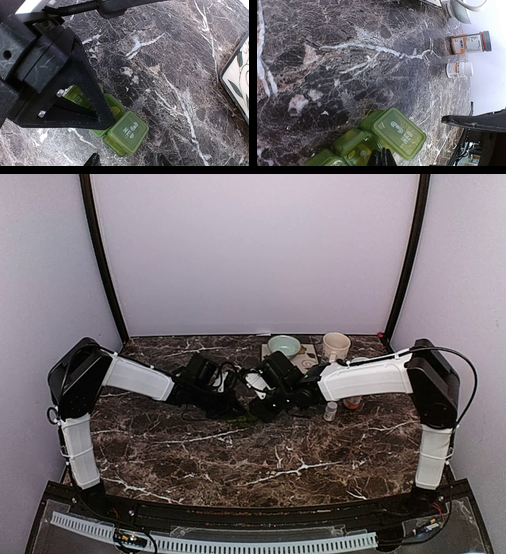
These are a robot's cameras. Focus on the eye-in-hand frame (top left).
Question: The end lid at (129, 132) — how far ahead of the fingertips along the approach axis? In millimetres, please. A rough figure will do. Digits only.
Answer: 29

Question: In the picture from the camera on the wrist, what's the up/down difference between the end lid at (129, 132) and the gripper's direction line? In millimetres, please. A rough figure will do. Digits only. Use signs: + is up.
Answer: 2

